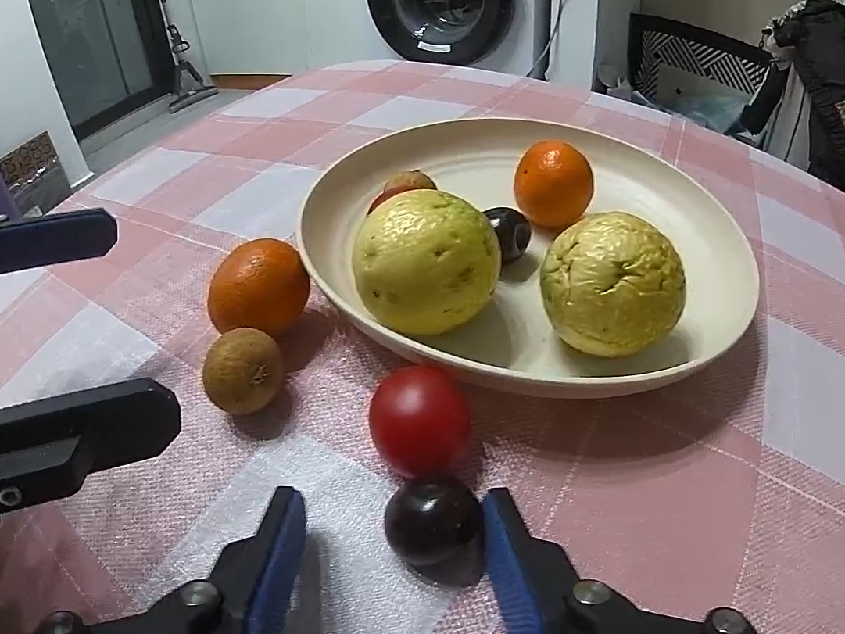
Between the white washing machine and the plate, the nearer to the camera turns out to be the plate.
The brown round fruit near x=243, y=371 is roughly 1.1 in across.
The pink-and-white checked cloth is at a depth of 4.8 in.
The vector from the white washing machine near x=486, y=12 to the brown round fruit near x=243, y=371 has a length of 52.6 in.
